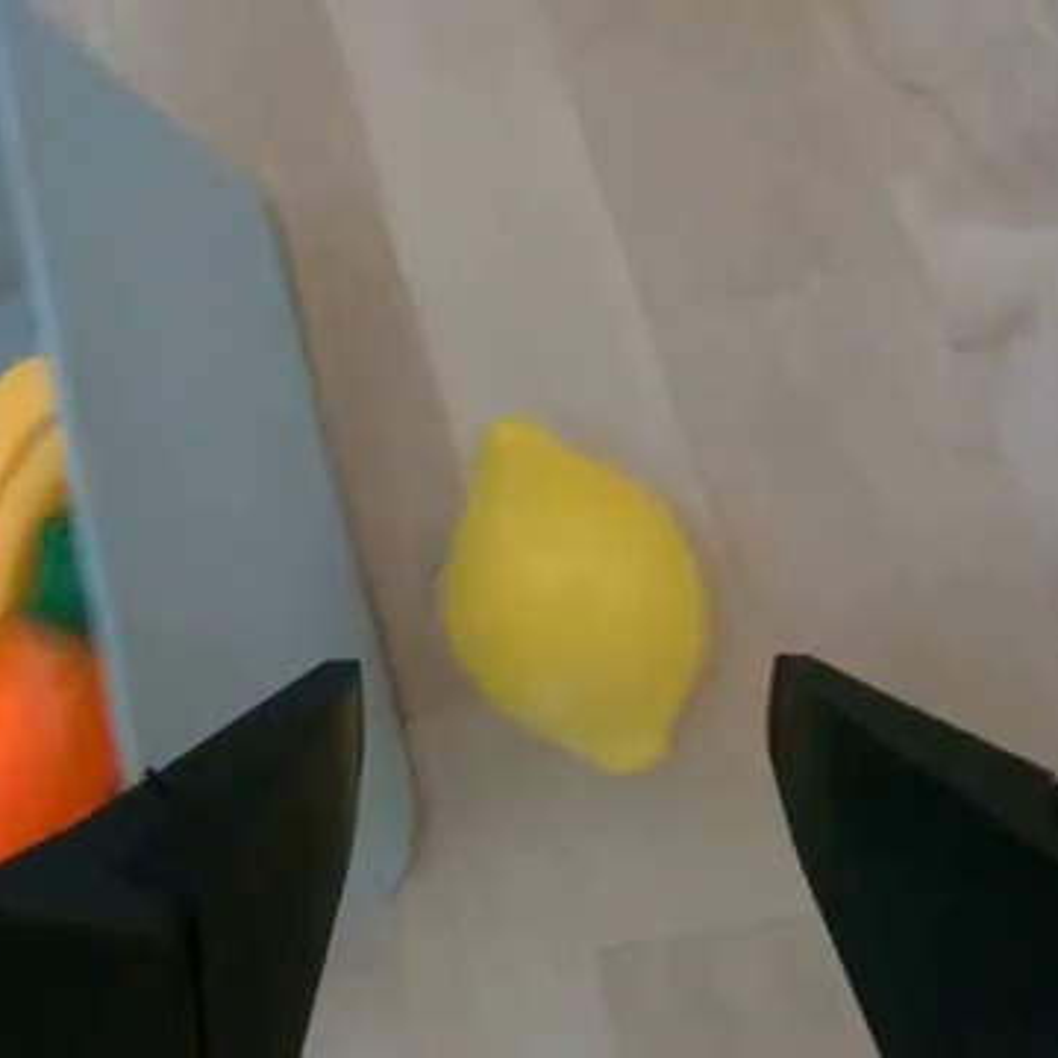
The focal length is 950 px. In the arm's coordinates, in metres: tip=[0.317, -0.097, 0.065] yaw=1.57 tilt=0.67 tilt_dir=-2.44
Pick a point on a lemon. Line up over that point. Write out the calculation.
Lemon: at (574, 598)
Going straight down, the gripper lands at: (666, 688)
Offset right in the picture ≈ -0.012 m
Offset up in the picture ≈ 0.014 m
Picture right, in the arm's axes = (cos(yaw), sin(yaw)) = (cos(1.57), sin(1.57)) = (0.001, 1.000)
Picture up, in the arm's axes = (-sin(yaw), cos(yaw)) = (-1.000, 0.001)
Move = offset right * picture right + offset up * picture up = -0.012 * (0.001, 1.000) + 0.014 * (-1.000, 0.001) = (-0.014, -0.012) m
Goal = tip + move = (0.317, -0.097) + (-0.014, -0.012) = (0.303, -0.109) m
Distance to move = sqrt((-0.014)^2 + (-0.012)^2) = 0.018 m
Already lined up (within 0.02 m)? 0.018 < 0.02, so yes
